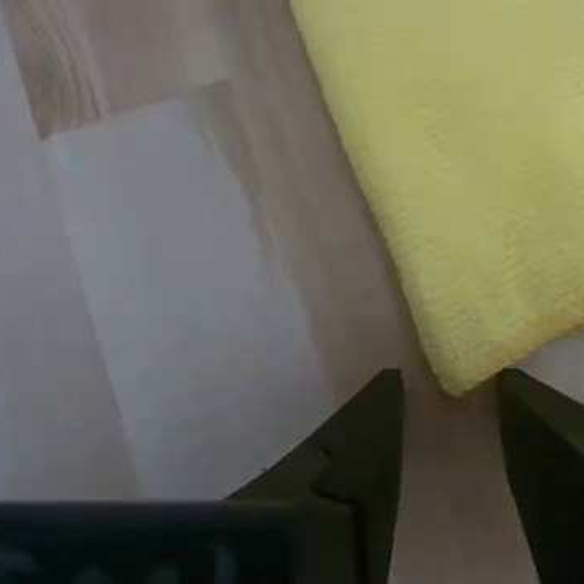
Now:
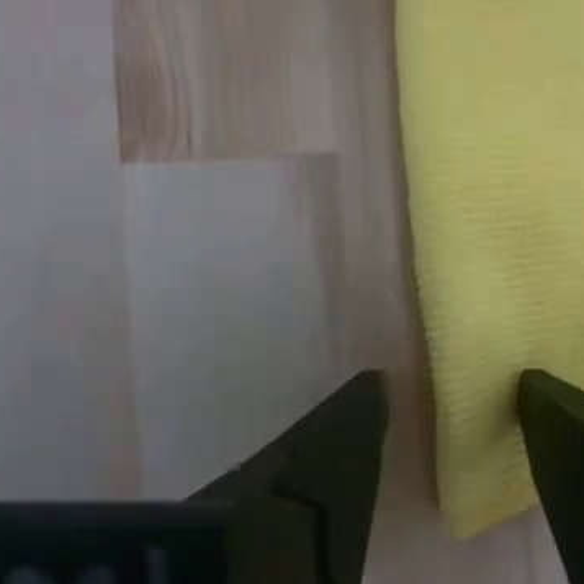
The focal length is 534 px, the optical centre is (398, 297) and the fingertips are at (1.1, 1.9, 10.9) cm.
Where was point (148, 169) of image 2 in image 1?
[65, 137]
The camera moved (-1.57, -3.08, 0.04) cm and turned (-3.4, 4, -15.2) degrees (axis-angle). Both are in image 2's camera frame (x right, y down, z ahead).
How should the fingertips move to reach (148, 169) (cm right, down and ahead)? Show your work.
Match in image 1: (65, 137)
Lens distortion: small
Without the rotation = (65, 137) rotated by (3.4, -4, 15.2) degrees = (65, 0)
Shift in y = 0 − 169 = -169 px
Pixels from centre = 0 − 297 = -297 px
Depth = (focal length × move down − pixels from centre × move ahead) / shift = (534 × (-3.08) − (-297) × 0.04) / (-169) = (-1644.72 − (-11.88)) / (-169) = -1632.84 / (-169) = 9.7 cm
Right of the camera = (x − centre x) × depth / focal length = (148 − 398) × 9.7 / 534 = -4.5 cm
Down from the camera = (y − centre y) × depth / focal length = (169 − 297) × 9.7 / 534 = -2.3 cm
From the fingertips = (right, down, depth) − fingertips = (-4.5, -2.3, 9.7) − (1.1, 1.9, 10.9) = (-5.6, -4.2, -1.2) cm
Between the fingers? no
